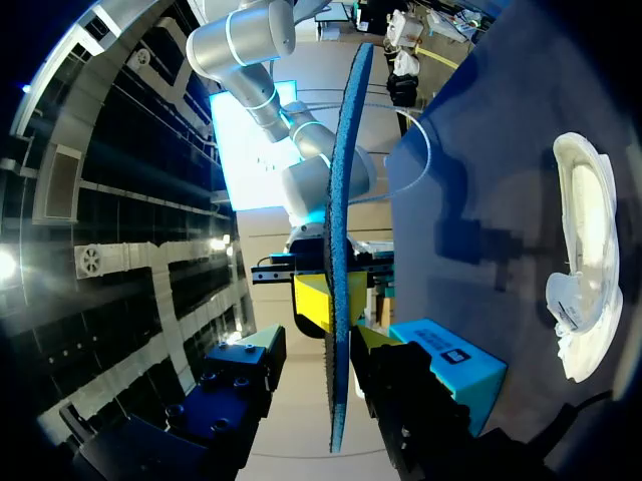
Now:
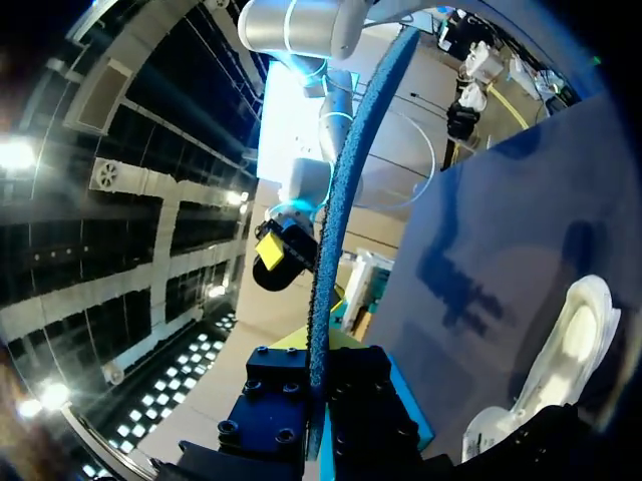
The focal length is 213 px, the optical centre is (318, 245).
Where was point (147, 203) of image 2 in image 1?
[138, 276]
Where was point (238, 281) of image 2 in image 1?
[250, 321]
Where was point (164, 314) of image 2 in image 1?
[192, 377]
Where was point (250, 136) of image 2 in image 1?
[211, 180]
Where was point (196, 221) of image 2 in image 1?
[189, 278]
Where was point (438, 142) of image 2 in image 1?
[389, 118]
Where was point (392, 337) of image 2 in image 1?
[422, 302]
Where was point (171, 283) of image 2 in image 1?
[187, 345]
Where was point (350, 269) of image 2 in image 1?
hidden
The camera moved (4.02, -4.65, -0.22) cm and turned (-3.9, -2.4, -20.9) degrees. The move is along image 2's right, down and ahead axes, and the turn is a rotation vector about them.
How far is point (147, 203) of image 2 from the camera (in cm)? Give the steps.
Match in image 1: (138, 276)
Lens distortion: too large to triangulate
Depth by eye ≈ 313.8 cm
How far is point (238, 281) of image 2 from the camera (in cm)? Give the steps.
Match in image 1: (250, 321)
Lens distortion: too large to triangulate
Depth by eye ≈ 658.8 cm
